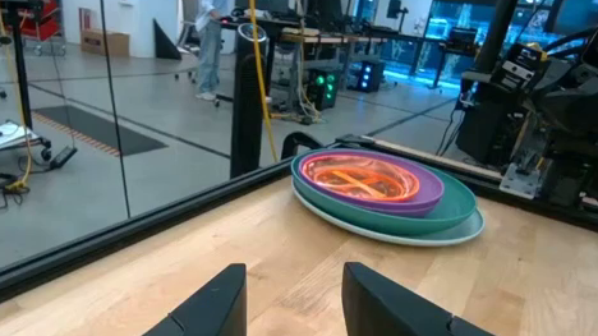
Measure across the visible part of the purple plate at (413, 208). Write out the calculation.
Actual size ≈ 19.2 cm
Opposite edges: (299, 162), (441, 198)
Size in pixels = sqrt((441 - 299)^2 + (198 - 162)^2) = 146 px
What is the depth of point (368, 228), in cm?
48.8
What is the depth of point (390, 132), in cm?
426.5
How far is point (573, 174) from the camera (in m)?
0.607
